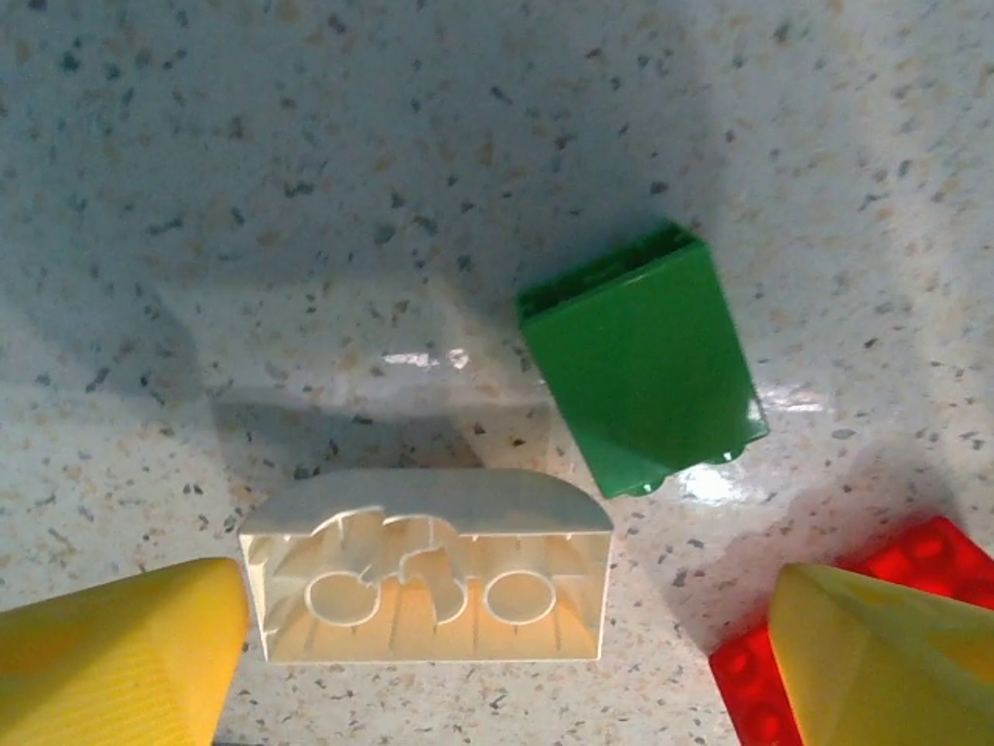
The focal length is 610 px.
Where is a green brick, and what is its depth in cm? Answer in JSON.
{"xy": [645, 381], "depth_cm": 10.0}
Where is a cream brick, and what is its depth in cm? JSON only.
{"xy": [429, 568], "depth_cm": 11.7}
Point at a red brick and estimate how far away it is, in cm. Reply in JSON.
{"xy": [752, 675], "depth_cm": 13.3}
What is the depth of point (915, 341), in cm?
11.5
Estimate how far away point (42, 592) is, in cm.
13.5
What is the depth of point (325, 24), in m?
0.091
